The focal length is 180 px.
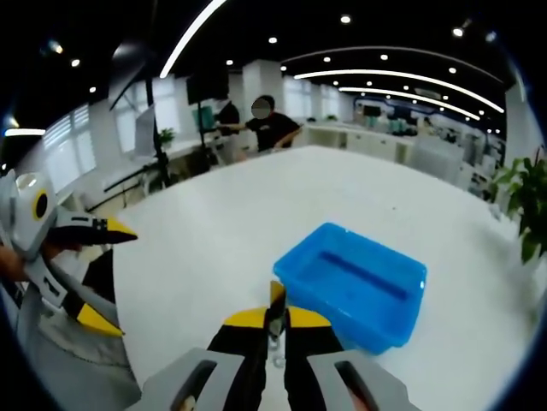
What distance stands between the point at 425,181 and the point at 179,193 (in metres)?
0.981

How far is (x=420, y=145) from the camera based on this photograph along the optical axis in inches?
38.03

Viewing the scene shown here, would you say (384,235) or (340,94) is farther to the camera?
(340,94)

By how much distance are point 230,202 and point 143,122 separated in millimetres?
680

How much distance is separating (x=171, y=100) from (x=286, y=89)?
9.921ft

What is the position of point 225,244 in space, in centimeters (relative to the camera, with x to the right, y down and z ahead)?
(-9.4, 5.0, 32.3)

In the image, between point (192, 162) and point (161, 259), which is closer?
point (161, 259)

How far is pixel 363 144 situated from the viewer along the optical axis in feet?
7.221

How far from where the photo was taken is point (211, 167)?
2.164 meters

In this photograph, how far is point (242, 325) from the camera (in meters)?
0.075

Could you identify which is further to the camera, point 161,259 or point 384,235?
point 384,235

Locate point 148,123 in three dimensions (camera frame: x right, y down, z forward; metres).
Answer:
(-0.561, -0.410, 0.570)

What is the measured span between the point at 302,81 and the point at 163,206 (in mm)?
5456

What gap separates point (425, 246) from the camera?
0.892 feet

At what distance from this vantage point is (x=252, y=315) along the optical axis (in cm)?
8.6

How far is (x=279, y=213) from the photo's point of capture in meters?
0.405

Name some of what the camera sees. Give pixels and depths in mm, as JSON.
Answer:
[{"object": "container", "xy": [355, 282], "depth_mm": 228}]

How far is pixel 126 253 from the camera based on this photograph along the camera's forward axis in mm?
302
